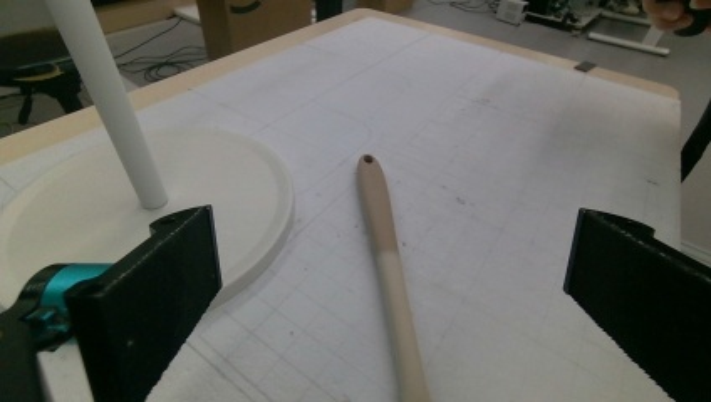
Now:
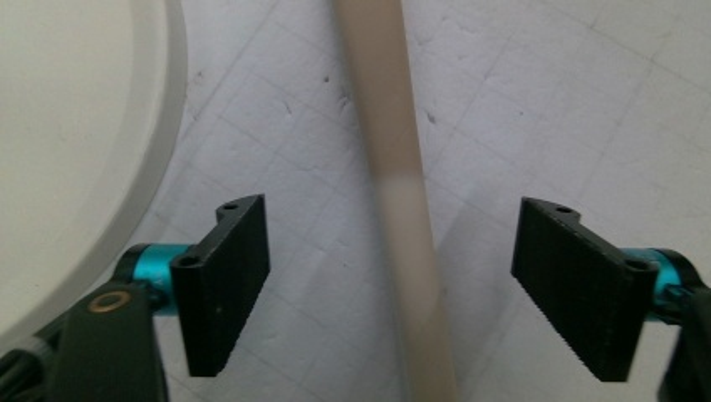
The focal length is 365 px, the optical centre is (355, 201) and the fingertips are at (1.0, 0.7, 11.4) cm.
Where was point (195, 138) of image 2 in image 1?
[294, 242]
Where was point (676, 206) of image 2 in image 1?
[523, 285]
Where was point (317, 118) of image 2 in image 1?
[351, 240]
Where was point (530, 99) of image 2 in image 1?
[448, 240]
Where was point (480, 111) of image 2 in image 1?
[426, 242]
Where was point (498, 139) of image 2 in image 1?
[435, 253]
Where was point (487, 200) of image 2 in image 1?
[431, 276]
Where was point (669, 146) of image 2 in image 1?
[515, 261]
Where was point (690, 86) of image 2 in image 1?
[520, 240]
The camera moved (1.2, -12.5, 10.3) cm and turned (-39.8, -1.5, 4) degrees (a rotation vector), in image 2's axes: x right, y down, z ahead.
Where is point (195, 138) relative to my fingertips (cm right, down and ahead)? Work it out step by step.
Same point in image 1: (294, 242)
Lens distortion: small
Without the rotation = (294, 242) rotated by (39.8, 1.5, -4) degrees = (287, -34)
Shift in y = -34 - 138 = -172 px
Pixels from centre = -34 - 201 = -235 px
Depth = (focal length · move down - pixels from centre · move ahead) / shift = (365 · (-12.5) - (-235) · 10.3) / (-172) = (-4562.5 - (-2420.5)) / (-172) = -2142 / (-172) = 12.5 cm
Right of the camera = (x - centre x) · depth / focal length = (195 - 355) · 12.5 / 365 = -5.5 cm
Down from the camera = (y - centre y) · depth / focal length = (138 - 201) · 12.5 / 365 = -2.2 cm
From the fingertips = (right, down, depth) - fingertips = (-5.5, -2.2, 12.5) - (1.0, 0.7, 11.4) = (-6.5, -2.9, 1.1) cm
Between the fingers? no
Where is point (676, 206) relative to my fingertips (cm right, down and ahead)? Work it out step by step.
Same point in image 1: (523, 285)
Lens distortion: small
Without the rotation = (523, 285) rotated by (39.8, 1.5, -4) degrees = (550, 1)
Shift in y = 1 - 206 = -205 px
Pixels from centre = 1 - 201 = -200 px
Depth = (focal length · move down - pixels from centre · move ahead) / shift = (365 · (-12.5) - (-200) · 10.3) / (-205) = (-4562.5 - (-2060)) / (-205) = -2502.5 / (-205) = 12.2 cm
Right of the camera = (x - centre x) · depth / focal length = (676 - 355) · 12.2 / 365 = 10.7 cm
Down from the camera = (y - centre y) · depth / focal length = (206 - 201) · 12.2 / 365 = 0.2 cm
From the fingertips = (right, down, depth) - fingertips = (10.7, 0.2, 12.2) - (1.0, 0.7, 11.4) = (9.7, -0.5, 0.8) cm
Between the fingers? no
